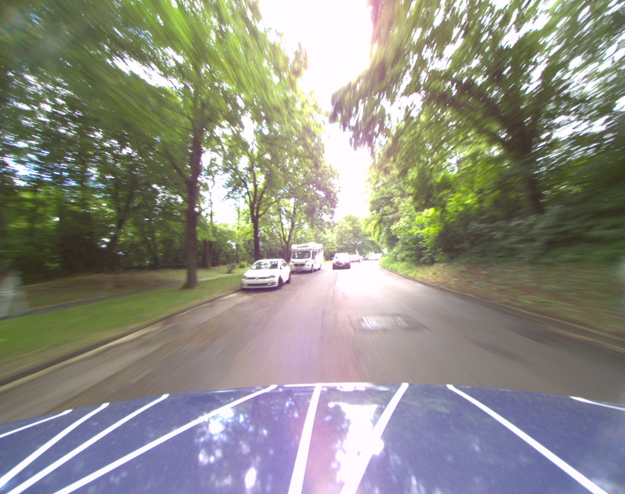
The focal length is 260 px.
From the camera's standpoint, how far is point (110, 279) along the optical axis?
18309mm

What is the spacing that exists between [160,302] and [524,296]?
11688 mm

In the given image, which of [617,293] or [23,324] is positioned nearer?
[617,293]

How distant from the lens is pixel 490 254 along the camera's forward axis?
993 cm

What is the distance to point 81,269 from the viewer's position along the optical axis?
1896 cm

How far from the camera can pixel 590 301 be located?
5094 millimetres

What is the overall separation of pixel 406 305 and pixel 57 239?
22373 mm

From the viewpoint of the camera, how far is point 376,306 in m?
8.12

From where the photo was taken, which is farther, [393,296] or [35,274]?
[35,274]

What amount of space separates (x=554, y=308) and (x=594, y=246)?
275 centimetres

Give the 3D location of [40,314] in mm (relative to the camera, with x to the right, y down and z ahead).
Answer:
(-10390, 2600, 10006)

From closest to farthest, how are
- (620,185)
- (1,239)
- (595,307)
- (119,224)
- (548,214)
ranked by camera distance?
(595,307), (620,185), (548,214), (1,239), (119,224)

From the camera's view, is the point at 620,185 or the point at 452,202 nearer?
the point at 620,185

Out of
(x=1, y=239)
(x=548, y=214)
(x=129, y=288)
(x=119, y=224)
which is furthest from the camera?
(x=119, y=224)

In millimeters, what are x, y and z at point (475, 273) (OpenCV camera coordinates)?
(6537, 1084, 9976)

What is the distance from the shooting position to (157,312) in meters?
7.82

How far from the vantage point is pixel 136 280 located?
1891cm

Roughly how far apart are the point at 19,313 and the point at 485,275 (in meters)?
16.4

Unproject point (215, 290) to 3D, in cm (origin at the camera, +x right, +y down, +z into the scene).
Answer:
(-459, 210, 1223)

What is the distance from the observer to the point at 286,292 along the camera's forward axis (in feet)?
38.9

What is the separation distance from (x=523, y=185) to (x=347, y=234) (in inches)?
2080

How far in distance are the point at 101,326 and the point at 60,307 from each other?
7.55 metres

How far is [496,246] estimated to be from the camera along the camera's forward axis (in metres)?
11.0
